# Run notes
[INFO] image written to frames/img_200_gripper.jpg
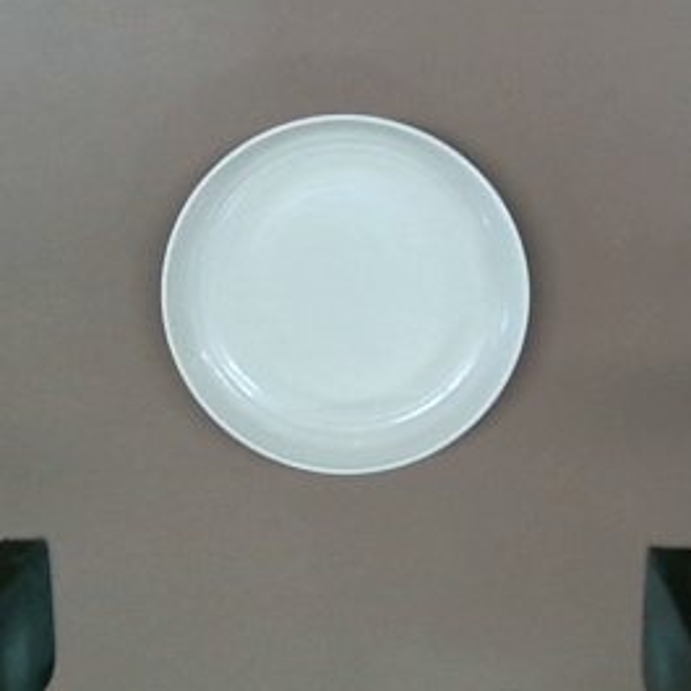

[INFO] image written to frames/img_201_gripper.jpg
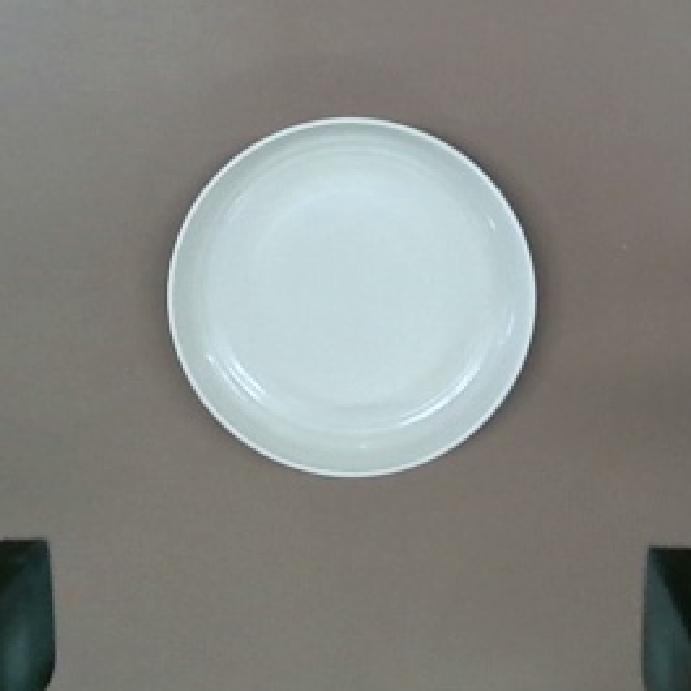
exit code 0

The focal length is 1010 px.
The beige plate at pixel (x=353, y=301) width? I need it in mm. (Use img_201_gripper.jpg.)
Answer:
About 200 mm
